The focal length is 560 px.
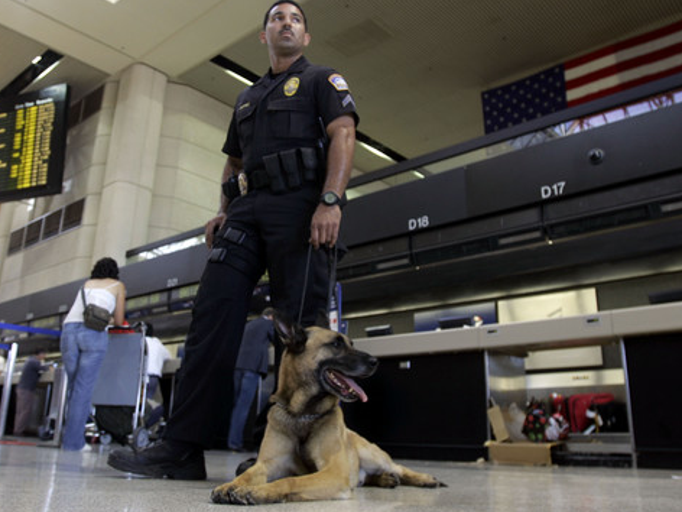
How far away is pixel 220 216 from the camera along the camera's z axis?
2.58m

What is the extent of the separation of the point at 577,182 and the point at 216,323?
4.42 metres

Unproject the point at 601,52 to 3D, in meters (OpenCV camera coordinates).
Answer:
(3.94, -3.07, 8.74)

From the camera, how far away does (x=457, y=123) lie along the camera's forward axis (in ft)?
37.3

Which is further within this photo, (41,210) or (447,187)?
(41,210)

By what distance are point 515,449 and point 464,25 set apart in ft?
22.3

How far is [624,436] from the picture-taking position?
14.1 ft

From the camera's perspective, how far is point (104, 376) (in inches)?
233

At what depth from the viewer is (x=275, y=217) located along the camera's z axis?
221 centimetres

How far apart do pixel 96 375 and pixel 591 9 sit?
8113 mm

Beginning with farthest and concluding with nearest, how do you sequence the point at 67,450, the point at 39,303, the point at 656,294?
the point at 39,303
the point at 67,450
the point at 656,294

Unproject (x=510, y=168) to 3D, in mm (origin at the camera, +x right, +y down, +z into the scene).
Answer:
(1781, -919, 6024)

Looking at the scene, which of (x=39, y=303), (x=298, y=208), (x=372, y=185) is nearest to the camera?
(x=298, y=208)

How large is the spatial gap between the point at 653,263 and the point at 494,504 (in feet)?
17.7

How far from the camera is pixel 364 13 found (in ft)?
28.3

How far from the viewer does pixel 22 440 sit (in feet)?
22.8

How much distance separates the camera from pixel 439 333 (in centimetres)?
457

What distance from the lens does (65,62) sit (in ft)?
34.9

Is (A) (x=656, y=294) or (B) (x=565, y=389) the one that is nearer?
(A) (x=656, y=294)

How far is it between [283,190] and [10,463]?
2.13 meters

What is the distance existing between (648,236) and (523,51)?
4475 millimetres

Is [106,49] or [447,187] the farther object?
[106,49]

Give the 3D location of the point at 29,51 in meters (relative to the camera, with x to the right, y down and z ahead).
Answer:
(-5.76, -3.78, 10.26)
